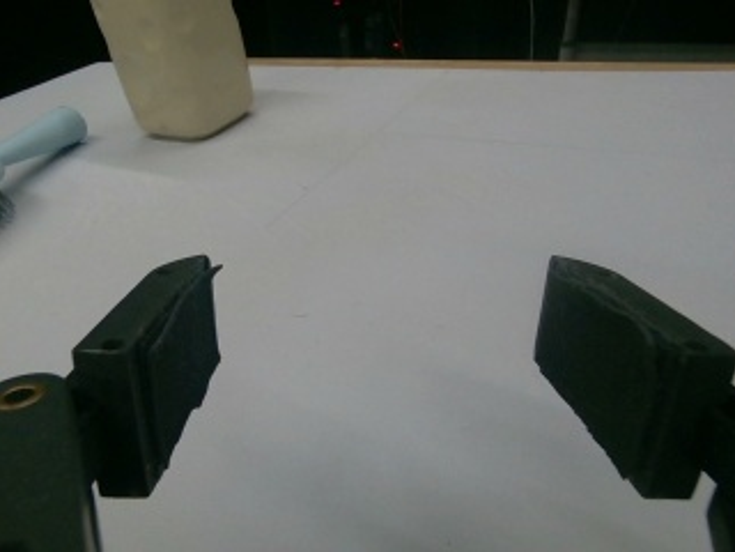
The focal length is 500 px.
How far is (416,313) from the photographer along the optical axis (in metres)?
0.200

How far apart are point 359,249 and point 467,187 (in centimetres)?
7.9

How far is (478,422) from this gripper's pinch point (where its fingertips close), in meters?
0.068

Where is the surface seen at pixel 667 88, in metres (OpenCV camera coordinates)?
(0.210, -0.132, 0.362)

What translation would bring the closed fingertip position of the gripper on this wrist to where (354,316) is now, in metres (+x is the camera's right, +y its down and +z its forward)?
(-0.007, 0.010, 0.089)

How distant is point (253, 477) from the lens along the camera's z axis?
14.9cm

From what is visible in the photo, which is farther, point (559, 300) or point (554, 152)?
point (554, 152)

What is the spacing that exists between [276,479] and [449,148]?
236 mm

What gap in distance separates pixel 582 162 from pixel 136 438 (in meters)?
0.282

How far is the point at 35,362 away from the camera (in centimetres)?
19.7

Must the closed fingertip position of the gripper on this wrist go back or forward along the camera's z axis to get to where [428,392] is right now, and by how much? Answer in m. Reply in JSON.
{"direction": "forward", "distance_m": 0.056}

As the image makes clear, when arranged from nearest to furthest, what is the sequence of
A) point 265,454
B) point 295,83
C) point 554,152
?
point 265,454 → point 554,152 → point 295,83

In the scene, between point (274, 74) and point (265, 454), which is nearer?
point (265, 454)

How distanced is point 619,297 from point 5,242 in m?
0.322

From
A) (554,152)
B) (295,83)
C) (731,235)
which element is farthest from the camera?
(295,83)

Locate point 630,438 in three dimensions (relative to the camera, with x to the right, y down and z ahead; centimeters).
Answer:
(4.1, 2.5, 8.0)

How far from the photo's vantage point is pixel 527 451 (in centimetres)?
14.8

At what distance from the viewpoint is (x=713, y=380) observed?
0.071m

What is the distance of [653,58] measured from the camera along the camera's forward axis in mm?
1478

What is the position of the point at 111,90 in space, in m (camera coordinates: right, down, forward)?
(-0.285, -0.206, 0.536)

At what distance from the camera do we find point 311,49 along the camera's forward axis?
1.836m

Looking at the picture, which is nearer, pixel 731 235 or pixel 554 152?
pixel 731 235

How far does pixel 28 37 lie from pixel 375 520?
1181 millimetres

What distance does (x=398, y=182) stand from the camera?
0.289 metres

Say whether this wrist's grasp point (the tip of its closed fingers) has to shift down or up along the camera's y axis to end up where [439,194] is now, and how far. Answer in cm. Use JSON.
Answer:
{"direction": "up", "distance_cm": 5.1}

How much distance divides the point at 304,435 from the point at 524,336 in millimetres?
86

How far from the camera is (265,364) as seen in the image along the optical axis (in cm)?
18.5
